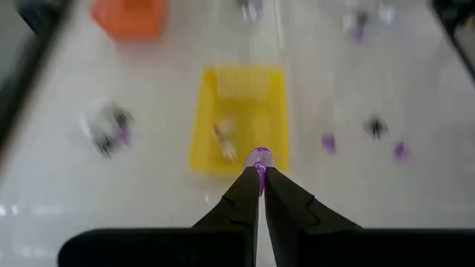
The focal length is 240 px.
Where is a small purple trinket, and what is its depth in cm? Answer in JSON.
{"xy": [329, 144], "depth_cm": 33.8}
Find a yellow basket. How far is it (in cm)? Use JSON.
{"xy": [243, 90], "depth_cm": 35.9}
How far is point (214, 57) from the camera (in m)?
0.418
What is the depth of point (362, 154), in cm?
33.1
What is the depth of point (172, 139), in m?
0.347
